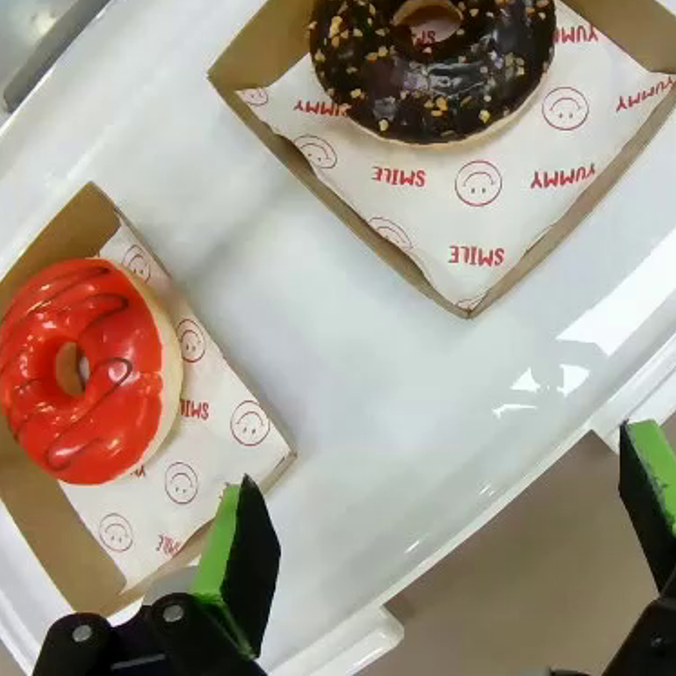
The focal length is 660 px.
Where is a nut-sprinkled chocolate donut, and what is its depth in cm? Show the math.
Location: (421, 95)
Edges: (310, 49), (554, 13)
Apparent size = sqrt((554 - 310)**2 + (49 - 13)**2) = 247 px
Real size ~ 9.2 cm
Depth = focal length * real size / apparent size = 660 * 9.2 / 247 = 24.6 cm
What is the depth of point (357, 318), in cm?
25.2
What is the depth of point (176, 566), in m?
0.26
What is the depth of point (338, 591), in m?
0.23
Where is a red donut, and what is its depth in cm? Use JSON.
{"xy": [95, 435], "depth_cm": 24.0}
